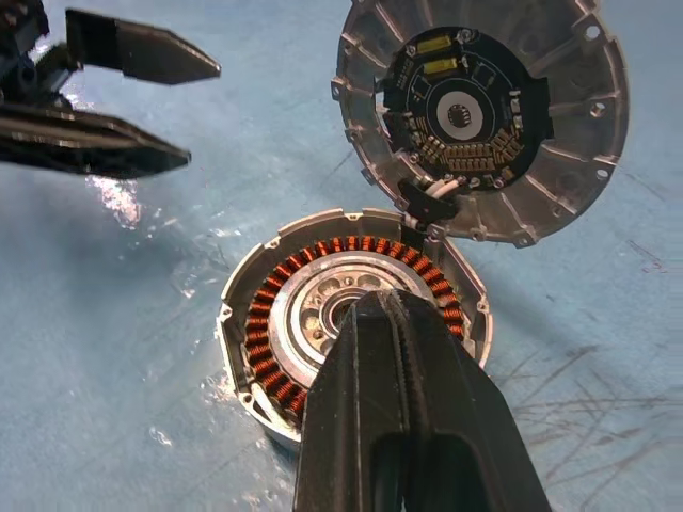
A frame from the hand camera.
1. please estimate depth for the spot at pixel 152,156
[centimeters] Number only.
16.5
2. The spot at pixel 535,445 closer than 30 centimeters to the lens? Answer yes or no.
Yes.
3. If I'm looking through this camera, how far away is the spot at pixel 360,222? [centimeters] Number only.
17.8
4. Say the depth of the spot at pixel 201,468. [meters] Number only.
0.152
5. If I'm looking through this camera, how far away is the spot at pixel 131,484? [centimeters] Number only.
15.0
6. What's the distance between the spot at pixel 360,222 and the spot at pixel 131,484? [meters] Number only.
0.130
